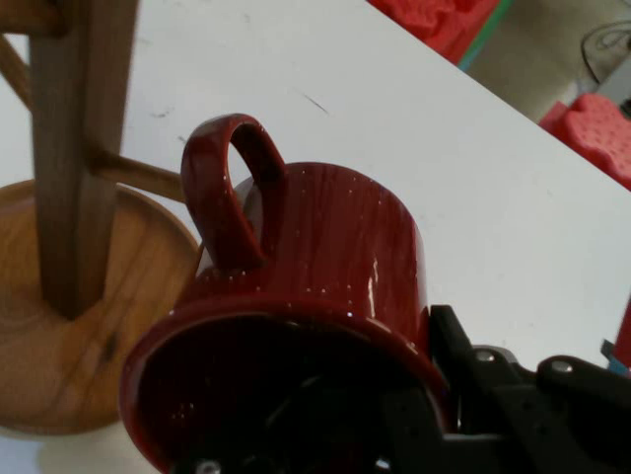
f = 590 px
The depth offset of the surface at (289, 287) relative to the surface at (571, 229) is -15.4 inches.
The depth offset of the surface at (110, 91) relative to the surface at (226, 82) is -11.3 inches.
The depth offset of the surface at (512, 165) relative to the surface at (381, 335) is 16.3 inches.
